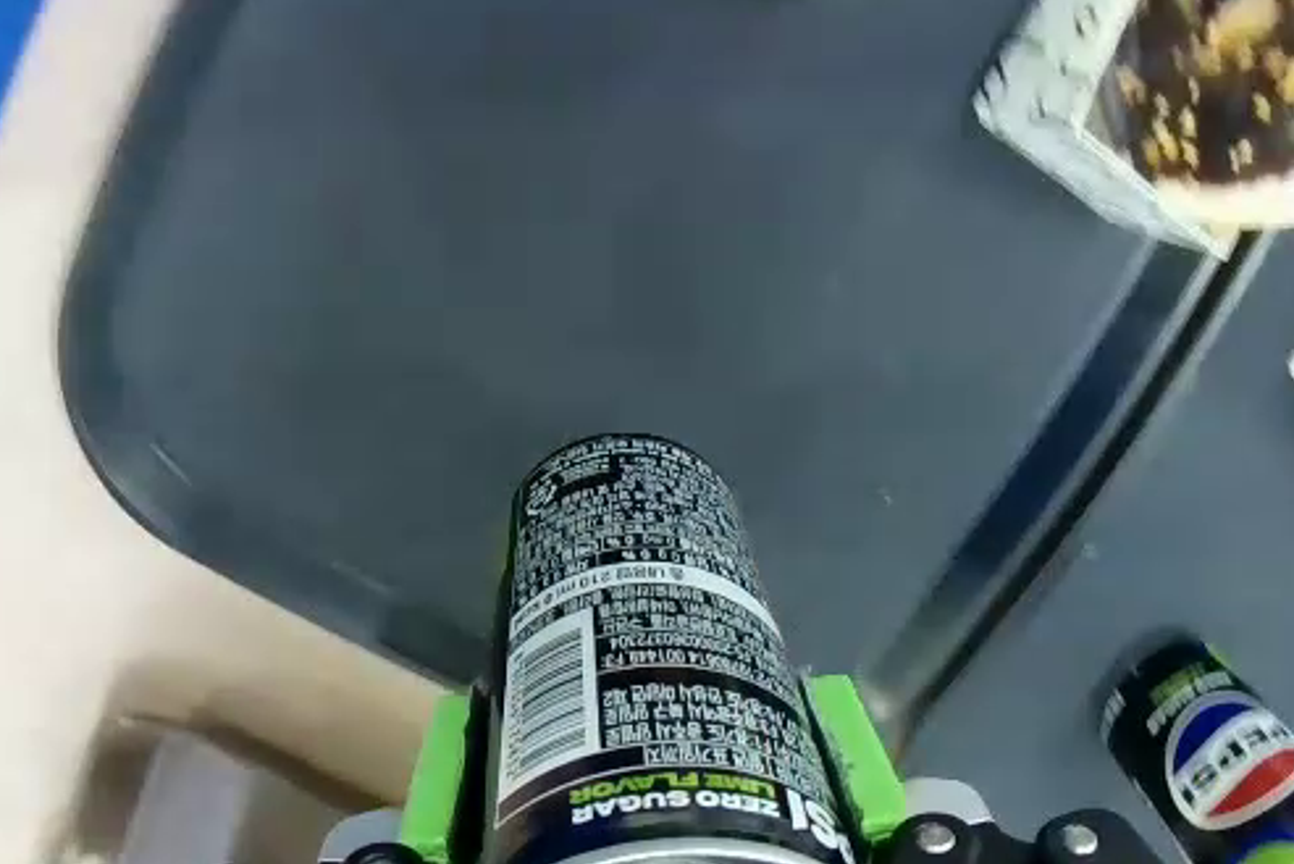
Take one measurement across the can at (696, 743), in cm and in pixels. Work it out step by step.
True span ≈ 4.3 cm
Edge pixels: (488, 740), (819, 746)
Apparent span = √((819 - 488)² + (746 - 740)²) = 331 px
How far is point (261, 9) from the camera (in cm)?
20.5
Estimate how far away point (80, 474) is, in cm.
24.9
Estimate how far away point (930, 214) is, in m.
0.231
